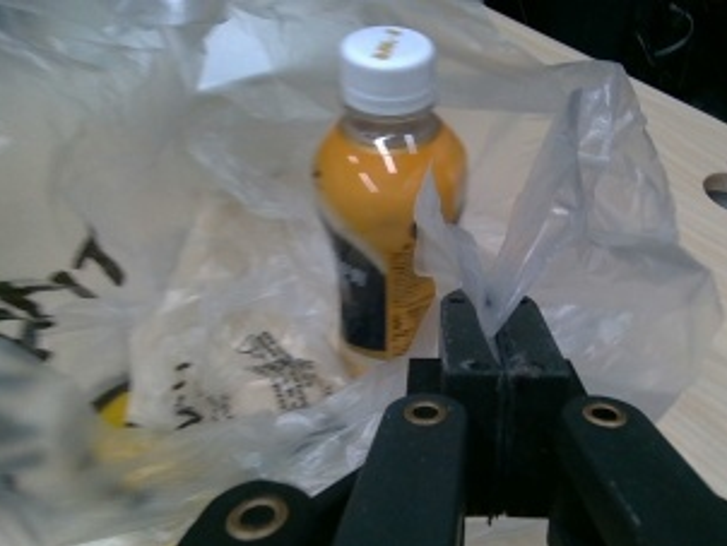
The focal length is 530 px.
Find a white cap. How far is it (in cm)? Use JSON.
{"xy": [386, 75], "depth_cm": 15.8}
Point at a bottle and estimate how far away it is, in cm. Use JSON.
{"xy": [391, 140], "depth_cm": 17.5}
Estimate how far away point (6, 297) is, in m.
0.29
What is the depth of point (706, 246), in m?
0.35
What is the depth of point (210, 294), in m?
0.29
